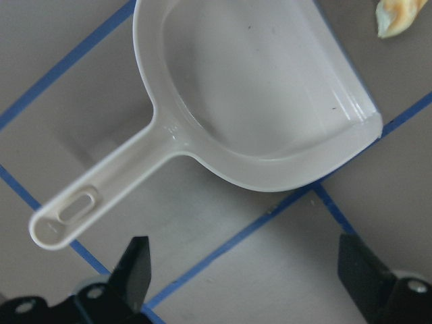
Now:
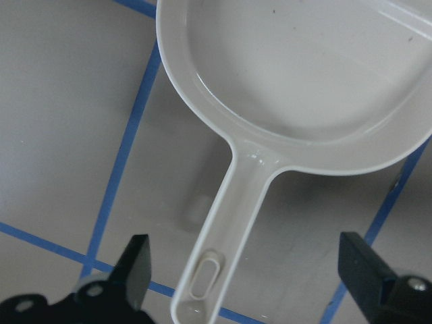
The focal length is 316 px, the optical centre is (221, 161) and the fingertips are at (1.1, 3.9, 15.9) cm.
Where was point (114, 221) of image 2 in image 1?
[20, 123]
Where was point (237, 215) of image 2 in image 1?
[132, 172]
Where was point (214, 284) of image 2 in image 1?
[82, 217]
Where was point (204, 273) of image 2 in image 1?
[78, 204]
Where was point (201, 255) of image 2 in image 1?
[82, 187]
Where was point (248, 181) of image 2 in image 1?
[154, 147]
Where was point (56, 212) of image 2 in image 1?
out of view
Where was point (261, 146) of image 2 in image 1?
[180, 125]
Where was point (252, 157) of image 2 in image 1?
[168, 130]
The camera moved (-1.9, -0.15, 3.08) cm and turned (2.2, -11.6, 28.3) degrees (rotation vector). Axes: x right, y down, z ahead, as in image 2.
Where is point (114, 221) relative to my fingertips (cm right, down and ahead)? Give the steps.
Match in image 1: (20, 123)
Lens distortion: small
With the camera's turn undone = (20, 123) rotated by (-2.2, 11.6, -28.3) degrees = (106, 213)
Disparity in x = 106 - 114 = -8 px, too small to triangulate
Depth ~ 29.9 cm
Right of the camera = (x - centre x) * depth / focal length = (114 - 221) * 29.9 / 316 = -10.1 cm
Down from the camera = (y - centre y) * depth / focal length = (221 - 161) * 29.9 / 316 = 5.7 cm
From the fingertips = (right, down, depth) - fingertips = (-10.1, 5.7, 29.9) - (1.1, 3.9, 15.9) = (-11.2, 1.8, 14.0) cm
If I closed now, would that point be between the fingertips? no
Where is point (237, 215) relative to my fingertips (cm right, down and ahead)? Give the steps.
Match in image 1: (132, 172)
Lens distortion: small
With the camera's turn undone = (132, 172) rotated by (-2.2, 11.6, -28.3) degrees = (214, 208)
Disparity in x = 214 - 237 = -23 px
Pixels from centre = 214 - 221 = -7 px
Depth = (focal length * move right - pixels from centre * move ahead) / disparity = (316 * (-1.9) - (-7) * 3.08) / (-23) = (-600.4 - (-21.56)) / (-23) = -578.84 / (-23) = 25.2 cm
Right of the camera = (x - centre x) * depth / focal length = (237 - 221) * 25.2 / 316 = 1.3 cm
Down from the camera = (y - centre y) * depth / focal length = (215 - 161) * 25.2 / 316 = 4.3 cm
From the fingertips = (right, down, depth) - fingertips = (1.3, 4.3, 25.2) - (1.1, 3.9, 15.9) = (0.2, 0.4, 9.3) cm
If I closed now, would that point be between the fingertips? no
